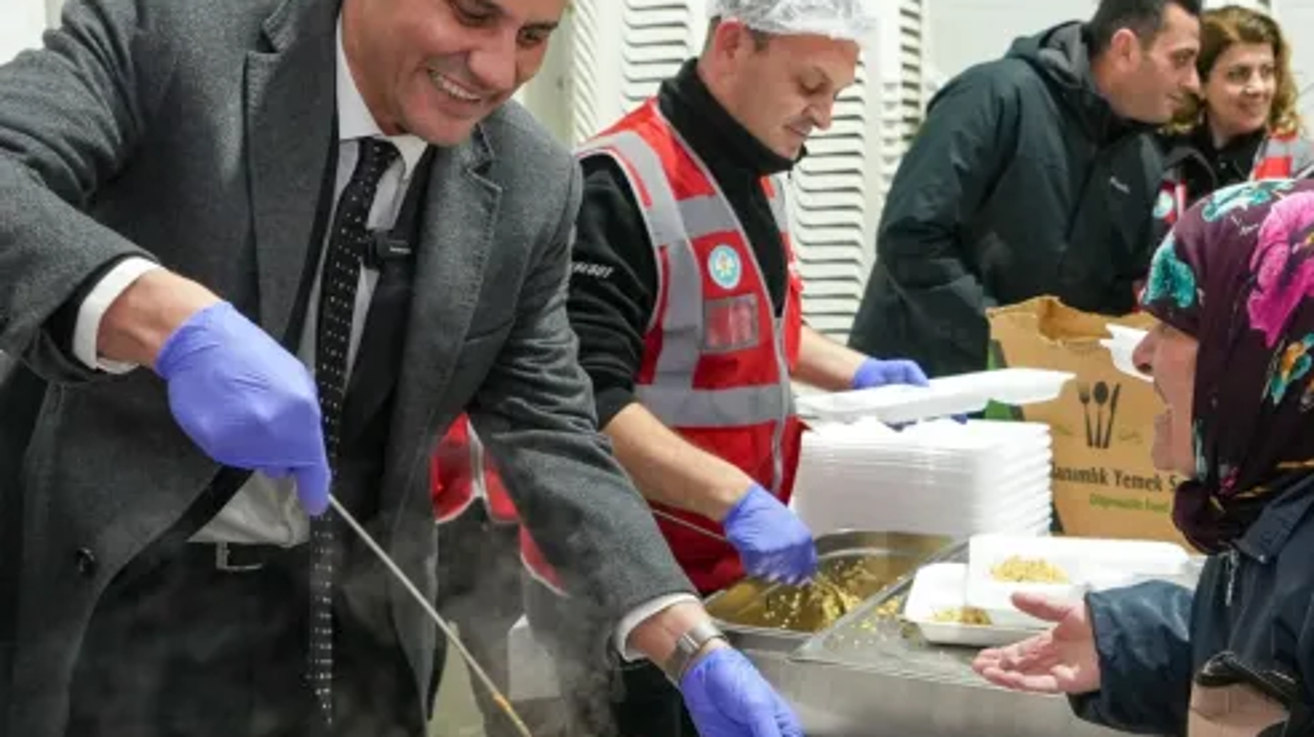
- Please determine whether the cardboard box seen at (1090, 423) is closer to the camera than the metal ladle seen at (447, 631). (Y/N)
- N
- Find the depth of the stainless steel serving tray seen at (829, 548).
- 239.4 cm
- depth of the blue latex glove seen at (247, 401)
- 161.4 cm
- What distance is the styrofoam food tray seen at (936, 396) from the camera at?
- 251.7 cm
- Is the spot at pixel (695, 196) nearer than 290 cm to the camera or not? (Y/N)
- Y
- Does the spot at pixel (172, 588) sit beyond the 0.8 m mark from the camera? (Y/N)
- Y
